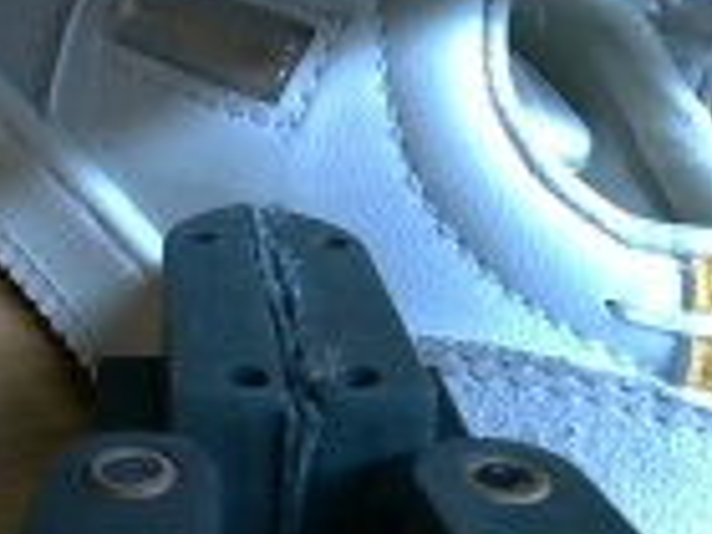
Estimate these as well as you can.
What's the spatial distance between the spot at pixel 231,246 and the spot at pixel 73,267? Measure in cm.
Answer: 2.7cm
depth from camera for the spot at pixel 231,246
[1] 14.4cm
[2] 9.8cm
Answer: 2
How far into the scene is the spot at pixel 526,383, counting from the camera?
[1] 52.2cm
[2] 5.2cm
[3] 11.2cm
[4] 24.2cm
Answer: 3
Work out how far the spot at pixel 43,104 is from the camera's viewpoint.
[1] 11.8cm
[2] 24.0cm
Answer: 1
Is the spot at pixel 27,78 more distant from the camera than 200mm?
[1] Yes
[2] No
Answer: 2
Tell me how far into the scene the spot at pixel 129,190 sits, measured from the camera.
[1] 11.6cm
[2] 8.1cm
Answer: 1
